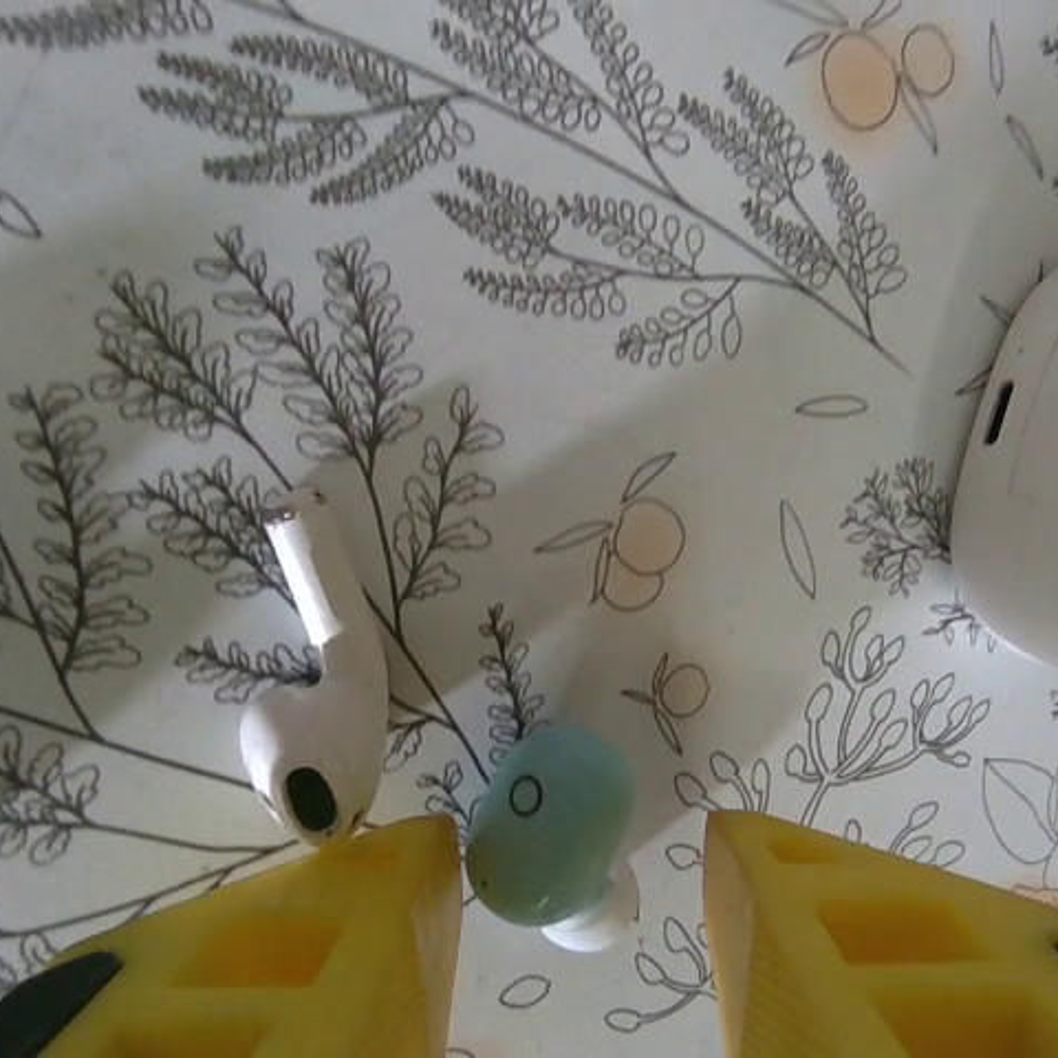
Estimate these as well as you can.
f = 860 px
### Which horizontal direction in the image must a gripper holding the pale teal earbud at column 549, row 821 go to deliver it to the white stemmed earbud at column 314, row 717, right or left? Return JSON.
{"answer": "left"}

### To guide a person at the camera from the pale teal earbud at column 549, row 821 to the white stemmed earbud at column 314, row 717, do I say go left or right? Return JSON.
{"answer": "left"}

